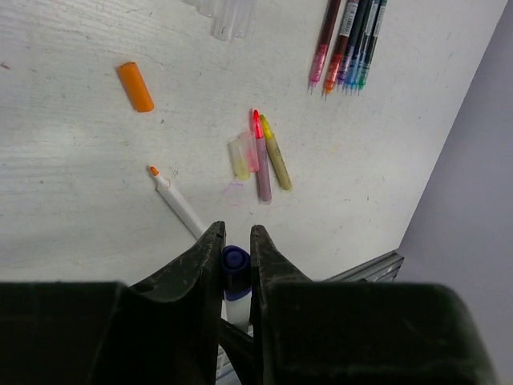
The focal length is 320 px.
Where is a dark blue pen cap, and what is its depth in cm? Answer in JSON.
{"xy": [236, 261], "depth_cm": 12.1}
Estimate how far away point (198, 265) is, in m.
0.09
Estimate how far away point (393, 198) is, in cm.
61.1
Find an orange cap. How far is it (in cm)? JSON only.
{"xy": [129, 74], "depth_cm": 19.8}
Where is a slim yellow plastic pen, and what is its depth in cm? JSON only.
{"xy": [275, 154], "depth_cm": 31.5}
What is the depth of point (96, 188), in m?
0.22
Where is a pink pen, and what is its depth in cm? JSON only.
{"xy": [262, 174], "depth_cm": 31.7}
